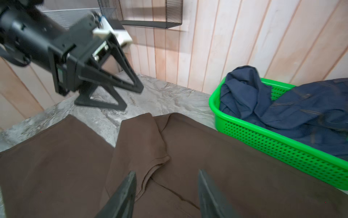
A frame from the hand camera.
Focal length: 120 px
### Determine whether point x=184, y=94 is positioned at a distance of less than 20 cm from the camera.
no

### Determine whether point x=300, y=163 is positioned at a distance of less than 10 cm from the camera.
no

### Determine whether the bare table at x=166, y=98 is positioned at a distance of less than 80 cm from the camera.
yes

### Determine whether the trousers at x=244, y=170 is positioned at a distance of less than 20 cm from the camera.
no

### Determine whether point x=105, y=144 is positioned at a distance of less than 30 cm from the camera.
no

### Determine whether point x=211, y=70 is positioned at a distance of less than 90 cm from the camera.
yes

